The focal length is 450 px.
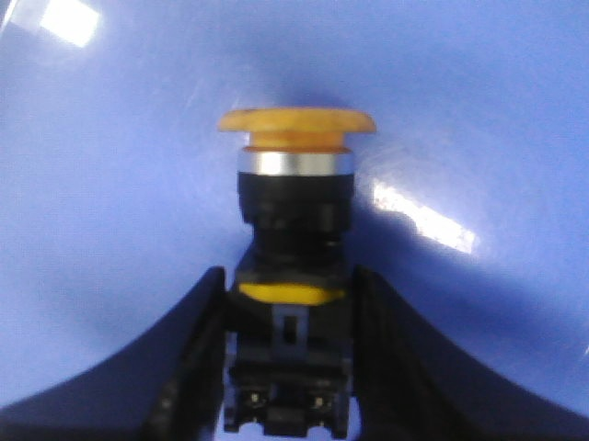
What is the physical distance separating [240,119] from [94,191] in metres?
0.06

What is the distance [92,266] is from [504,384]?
12.0 centimetres

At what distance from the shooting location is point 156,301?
0.14 m

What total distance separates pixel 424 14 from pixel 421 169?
4.4cm

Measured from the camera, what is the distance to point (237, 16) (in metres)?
0.13

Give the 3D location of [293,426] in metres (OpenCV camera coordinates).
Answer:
(-0.001, 0.054, 0.108)

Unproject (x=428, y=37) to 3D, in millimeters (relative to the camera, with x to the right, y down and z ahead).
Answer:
(38, -47, 130)

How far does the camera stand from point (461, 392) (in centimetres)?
6.9

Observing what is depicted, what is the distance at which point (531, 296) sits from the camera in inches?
5.38

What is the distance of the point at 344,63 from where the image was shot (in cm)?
13.2

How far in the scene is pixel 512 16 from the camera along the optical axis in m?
0.13

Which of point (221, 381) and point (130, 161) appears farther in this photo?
point (130, 161)

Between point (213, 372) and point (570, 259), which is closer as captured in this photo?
point (213, 372)

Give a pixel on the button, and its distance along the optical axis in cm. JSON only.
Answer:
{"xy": [296, 119], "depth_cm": 9.8}

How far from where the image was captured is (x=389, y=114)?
5.23 inches

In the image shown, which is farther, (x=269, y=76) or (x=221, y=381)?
(x=269, y=76)

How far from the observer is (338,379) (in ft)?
0.35

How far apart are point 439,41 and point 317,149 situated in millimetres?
56
